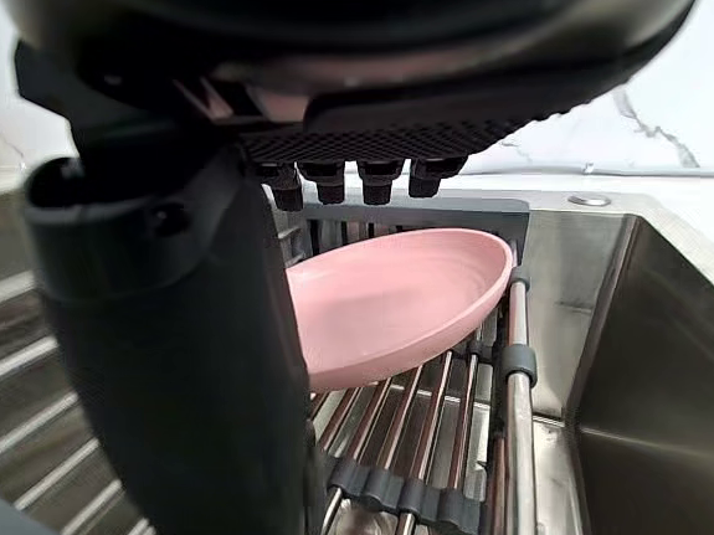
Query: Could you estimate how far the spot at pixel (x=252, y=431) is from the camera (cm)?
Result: 6 centimetres.
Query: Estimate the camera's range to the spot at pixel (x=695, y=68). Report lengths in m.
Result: Approximately 0.35 metres.
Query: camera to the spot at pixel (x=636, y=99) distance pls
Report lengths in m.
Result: Roughly 0.38 metres from the viewpoint.
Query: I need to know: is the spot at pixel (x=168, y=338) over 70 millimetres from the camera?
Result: No.
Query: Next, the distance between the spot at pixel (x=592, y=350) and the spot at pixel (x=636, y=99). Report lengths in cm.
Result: 26 centimetres
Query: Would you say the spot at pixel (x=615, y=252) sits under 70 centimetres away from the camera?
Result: Yes.
